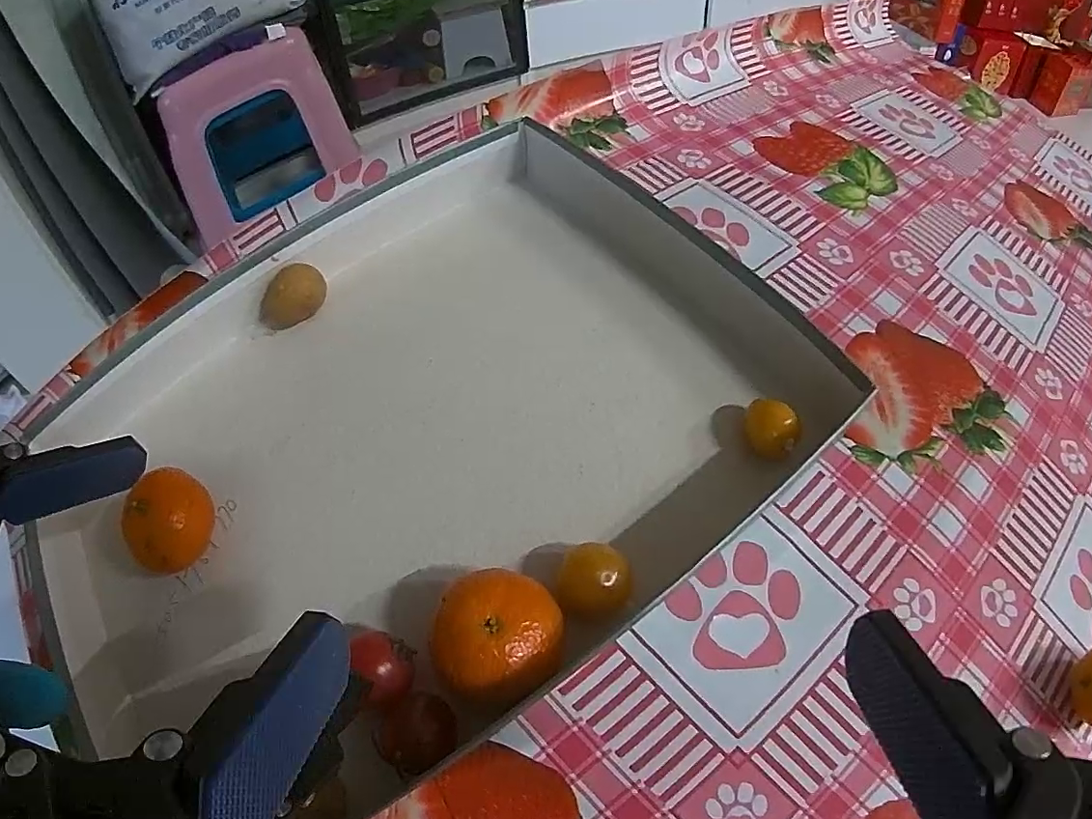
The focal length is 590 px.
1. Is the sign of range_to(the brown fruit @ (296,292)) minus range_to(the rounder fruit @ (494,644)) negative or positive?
positive
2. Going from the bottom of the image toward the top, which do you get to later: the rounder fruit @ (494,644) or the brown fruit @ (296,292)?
the brown fruit
